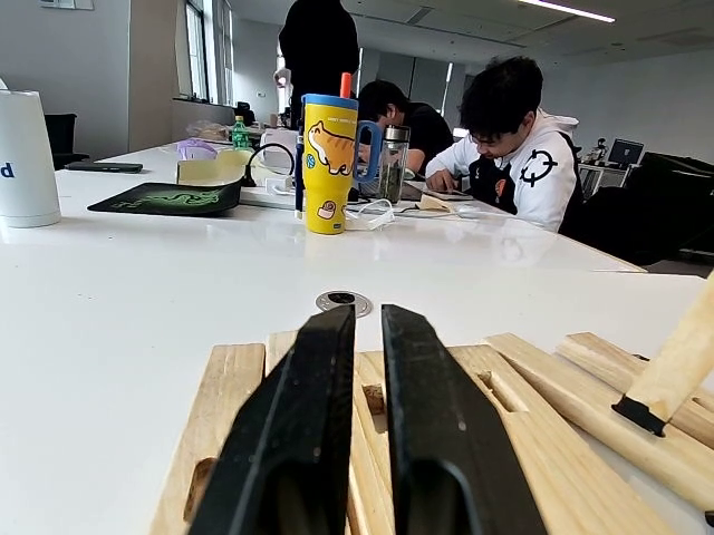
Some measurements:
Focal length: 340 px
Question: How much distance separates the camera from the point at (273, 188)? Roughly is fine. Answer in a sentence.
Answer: It's roughly 0.69 m from the lens.

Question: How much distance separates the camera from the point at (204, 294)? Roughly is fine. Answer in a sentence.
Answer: It's roughly 0.33 m from the lens.

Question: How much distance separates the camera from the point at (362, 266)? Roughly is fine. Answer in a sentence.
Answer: It's roughly 0.45 m from the lens.

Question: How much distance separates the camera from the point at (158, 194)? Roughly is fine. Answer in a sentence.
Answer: It's roughly 0.69 m from the lens.

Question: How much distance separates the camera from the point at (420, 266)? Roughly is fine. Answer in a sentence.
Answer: It's roughly 0.48 m from the lens.

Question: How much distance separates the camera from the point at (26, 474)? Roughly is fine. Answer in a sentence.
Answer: It's roughly 0.16 m from the lens.

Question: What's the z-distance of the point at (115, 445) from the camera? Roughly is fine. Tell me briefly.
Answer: Maybe 0.18 m.

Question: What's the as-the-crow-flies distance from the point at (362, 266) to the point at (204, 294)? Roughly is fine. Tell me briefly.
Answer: Around 0.20 m.

